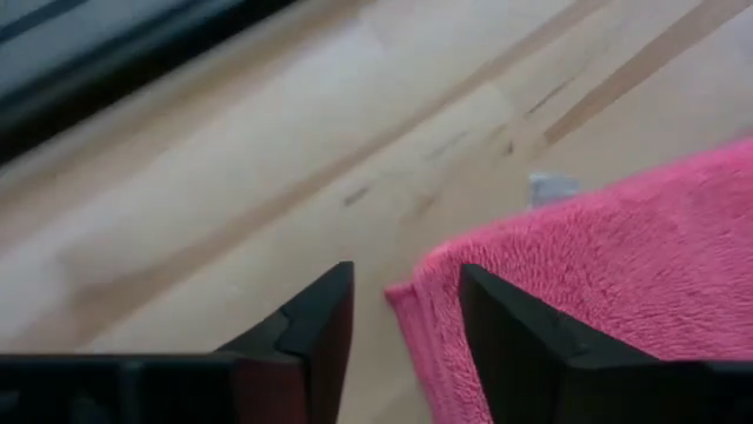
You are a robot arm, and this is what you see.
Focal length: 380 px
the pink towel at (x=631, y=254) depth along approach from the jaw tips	41mm
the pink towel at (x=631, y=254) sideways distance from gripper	right by 91mm
